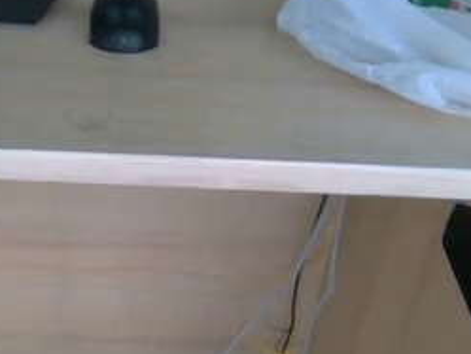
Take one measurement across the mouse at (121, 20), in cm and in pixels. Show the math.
True size ≈ 4.8 cm
Opposite edges: (91, 20), (159, 20)
Size in the image = 159 - 91 = 68 px
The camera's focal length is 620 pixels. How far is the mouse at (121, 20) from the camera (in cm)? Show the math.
Distance = focal length * true size / size in the image = 620 * 4.8 / 68 = 43.8 cm
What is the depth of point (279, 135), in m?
0.334
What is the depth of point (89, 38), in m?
0.435
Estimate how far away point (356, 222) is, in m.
0.796
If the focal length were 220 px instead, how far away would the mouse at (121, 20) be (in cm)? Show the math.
Distance = focal length * true size / size in the image = 220 * 4.8 / 68 = 15.5 cm
